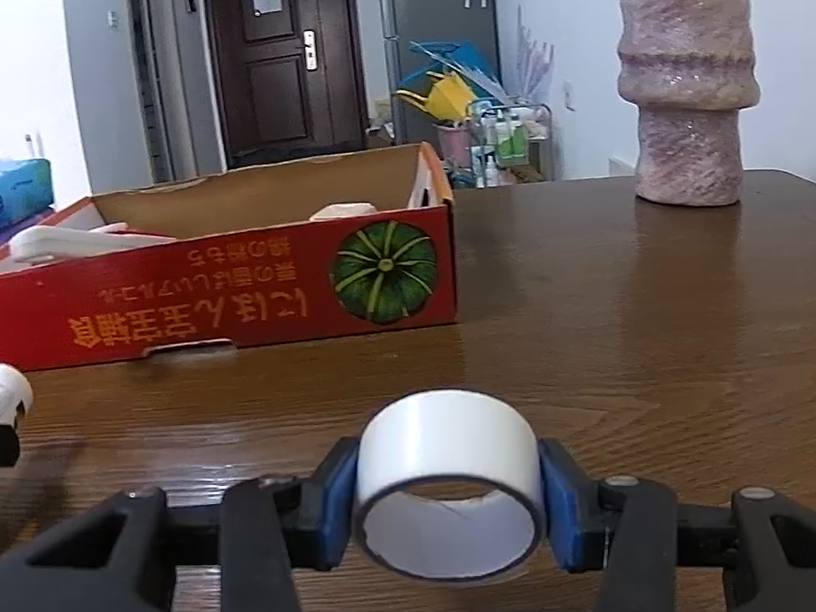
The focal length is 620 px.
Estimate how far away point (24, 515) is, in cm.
21.6
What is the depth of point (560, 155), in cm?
203.2
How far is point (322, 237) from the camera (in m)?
0.326
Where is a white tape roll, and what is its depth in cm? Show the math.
Pixel: (440, 435)
Edges: (357, 485), (541, 485)
Apparent span = 541 - 357 = 184 px
Physical span ≈ 3.5 cm
Depth = focal length · physical span / apparent span = 620 · 3.5 / 184 = 11.8 cm
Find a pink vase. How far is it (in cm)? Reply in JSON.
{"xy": [686, 48], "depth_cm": 47.5}
